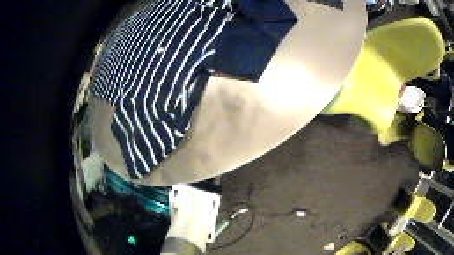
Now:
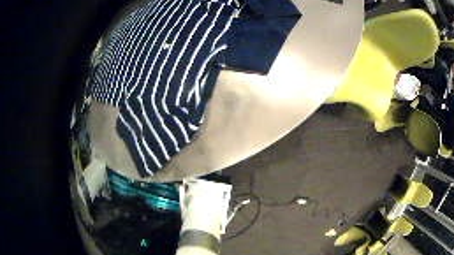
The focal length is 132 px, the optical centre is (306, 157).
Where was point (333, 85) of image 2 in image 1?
[331, 95]
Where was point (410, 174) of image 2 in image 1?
[414, 189]
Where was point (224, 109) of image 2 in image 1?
[211, 117]
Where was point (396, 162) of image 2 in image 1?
[400, 176]
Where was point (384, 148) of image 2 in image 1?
[387, 162]
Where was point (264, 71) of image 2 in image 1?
[255, 78]
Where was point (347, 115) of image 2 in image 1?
[350, 127]
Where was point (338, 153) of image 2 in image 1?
[340, 166]
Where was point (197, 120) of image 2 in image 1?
[184, 127]
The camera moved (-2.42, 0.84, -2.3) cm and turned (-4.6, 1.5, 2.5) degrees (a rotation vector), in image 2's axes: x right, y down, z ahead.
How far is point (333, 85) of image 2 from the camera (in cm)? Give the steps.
In image 1: (331, 95)
Lens distortion: too large to triangulate
Depth by eye ≈ 28.0 cm
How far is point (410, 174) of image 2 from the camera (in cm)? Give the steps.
In image 1: (414, 189)
Lens distortion: too large to triangulate
Depth by eye ≈ 268.3 cm
